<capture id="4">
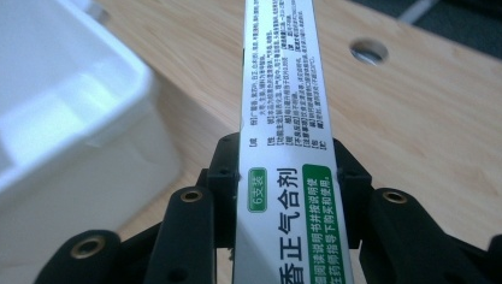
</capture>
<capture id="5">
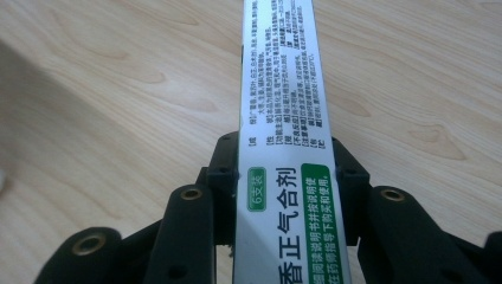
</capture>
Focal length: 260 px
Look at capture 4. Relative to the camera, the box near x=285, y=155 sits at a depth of 8 cm.
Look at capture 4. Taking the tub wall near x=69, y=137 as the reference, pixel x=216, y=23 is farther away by 25 cm.
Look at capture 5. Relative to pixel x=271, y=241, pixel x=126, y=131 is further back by 13 cm.
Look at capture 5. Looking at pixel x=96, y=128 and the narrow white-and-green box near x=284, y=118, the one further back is pixel x=96, y=128.
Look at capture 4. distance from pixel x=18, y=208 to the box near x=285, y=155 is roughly 15 cm
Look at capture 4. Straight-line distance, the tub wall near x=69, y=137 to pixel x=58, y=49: 24 cm.
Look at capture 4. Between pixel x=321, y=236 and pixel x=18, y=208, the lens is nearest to pixel x=321, y=236.
